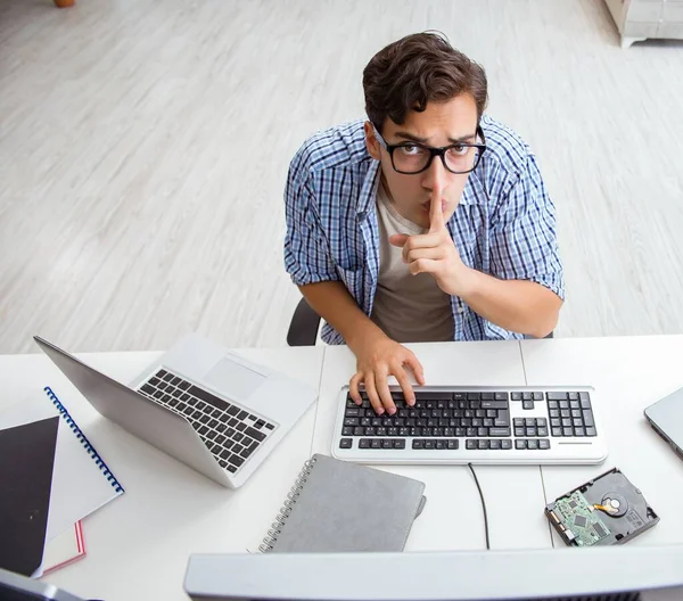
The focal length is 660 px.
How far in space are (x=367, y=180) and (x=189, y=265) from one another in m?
1.54

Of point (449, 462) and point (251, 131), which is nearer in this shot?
point (449, 462)

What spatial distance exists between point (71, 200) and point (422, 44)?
238 cm

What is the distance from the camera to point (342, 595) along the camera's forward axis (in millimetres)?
489

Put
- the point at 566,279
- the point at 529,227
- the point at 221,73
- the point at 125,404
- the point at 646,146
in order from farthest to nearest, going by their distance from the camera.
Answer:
the point at 221,73 → the point at 646,146 → the point at 566,279 → the point at 529,227 → the point at 125,404

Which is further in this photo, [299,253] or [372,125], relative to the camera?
[299,253]

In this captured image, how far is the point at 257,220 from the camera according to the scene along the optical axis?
283 centimetres

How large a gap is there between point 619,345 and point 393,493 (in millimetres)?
522

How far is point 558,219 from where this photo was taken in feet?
8.66

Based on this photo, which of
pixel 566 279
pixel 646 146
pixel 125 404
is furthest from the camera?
pixel 646 146

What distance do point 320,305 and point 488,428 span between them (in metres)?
0.48

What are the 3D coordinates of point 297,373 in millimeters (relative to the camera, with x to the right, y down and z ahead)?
(-83, 139, 1260)

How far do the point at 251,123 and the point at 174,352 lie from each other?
2.30m

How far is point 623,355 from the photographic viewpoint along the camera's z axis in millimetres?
1204

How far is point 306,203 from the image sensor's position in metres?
1.36

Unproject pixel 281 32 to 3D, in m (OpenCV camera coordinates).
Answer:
(-0.37, -1.66, 4.12)

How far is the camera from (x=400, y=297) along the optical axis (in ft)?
4.75

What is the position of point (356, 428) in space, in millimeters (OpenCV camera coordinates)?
(26, 218, 1130)

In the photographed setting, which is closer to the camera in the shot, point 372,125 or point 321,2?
point 372,125

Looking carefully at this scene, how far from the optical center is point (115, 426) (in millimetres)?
1224

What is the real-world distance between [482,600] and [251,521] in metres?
0.63

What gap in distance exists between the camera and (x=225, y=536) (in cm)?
103

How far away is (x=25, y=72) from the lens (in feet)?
13.2
